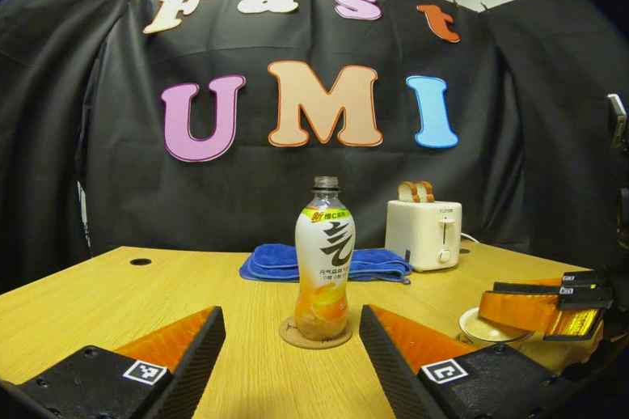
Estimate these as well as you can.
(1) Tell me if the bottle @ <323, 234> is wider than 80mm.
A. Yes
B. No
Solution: B
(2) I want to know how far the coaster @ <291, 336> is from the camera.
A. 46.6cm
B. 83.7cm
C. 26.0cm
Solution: C
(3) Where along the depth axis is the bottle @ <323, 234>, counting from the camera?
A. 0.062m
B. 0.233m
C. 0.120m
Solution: B
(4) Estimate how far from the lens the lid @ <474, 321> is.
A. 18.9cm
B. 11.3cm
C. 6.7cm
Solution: A
